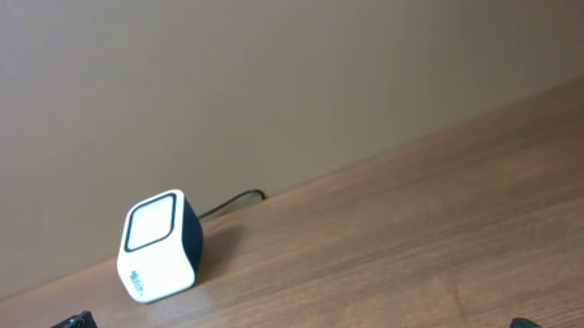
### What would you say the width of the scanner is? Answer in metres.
0.109

